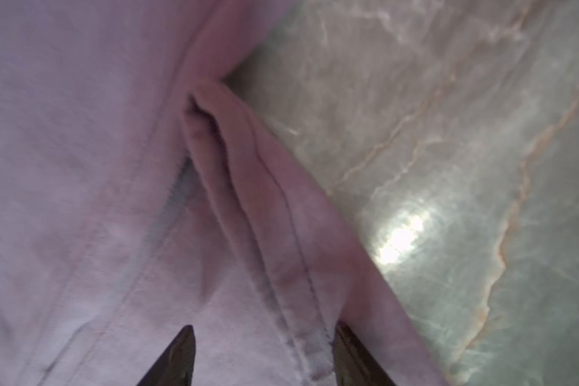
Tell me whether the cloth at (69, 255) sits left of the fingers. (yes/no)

Yes.

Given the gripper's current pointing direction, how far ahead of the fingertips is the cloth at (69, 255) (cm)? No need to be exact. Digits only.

3

